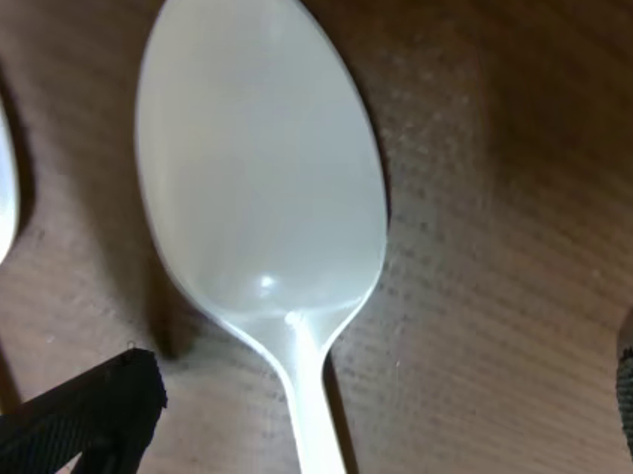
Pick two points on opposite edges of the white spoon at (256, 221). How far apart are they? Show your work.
Real span ≈ 4.0 cm
Edge pixels: (156, 242), (383, 197)
Span in the image = √((383 − 156)² + (242 − 197)²) = 231 px
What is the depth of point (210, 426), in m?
0.11
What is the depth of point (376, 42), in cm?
6.6
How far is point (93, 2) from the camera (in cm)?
6.3
